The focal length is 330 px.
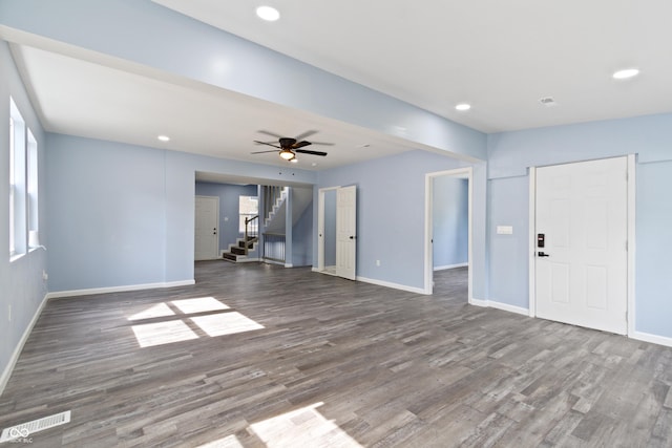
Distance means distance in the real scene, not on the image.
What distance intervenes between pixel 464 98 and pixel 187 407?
3894 mm

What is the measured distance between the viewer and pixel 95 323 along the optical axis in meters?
4.06

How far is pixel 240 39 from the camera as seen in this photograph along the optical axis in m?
2.54

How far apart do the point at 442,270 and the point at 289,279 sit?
4337 mm

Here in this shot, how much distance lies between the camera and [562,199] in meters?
4.47

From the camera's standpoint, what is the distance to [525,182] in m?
4.84

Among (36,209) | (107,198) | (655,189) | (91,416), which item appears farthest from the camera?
(107,198)

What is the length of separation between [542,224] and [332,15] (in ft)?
13.3

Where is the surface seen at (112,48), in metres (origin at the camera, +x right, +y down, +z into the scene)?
(-1.37, -1.08, 2.02)

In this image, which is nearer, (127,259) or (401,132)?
(401,132)

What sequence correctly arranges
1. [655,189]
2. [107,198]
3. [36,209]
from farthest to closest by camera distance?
[107,198] → [36,209] → [655,189]

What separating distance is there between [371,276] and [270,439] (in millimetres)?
5296

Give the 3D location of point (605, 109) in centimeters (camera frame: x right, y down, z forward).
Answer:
(310, -132, 378)

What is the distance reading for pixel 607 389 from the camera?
263cm

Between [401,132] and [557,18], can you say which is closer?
[557,18]

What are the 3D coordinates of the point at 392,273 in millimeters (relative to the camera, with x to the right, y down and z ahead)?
(1138, 1000, 6652)

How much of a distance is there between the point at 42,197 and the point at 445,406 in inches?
239

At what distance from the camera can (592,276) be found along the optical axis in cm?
422

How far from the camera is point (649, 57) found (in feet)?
8.66

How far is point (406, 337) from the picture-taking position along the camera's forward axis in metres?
3.73

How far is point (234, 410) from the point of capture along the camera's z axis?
224 centimetres

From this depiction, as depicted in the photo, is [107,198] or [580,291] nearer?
[580,291]

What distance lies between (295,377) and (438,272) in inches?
265
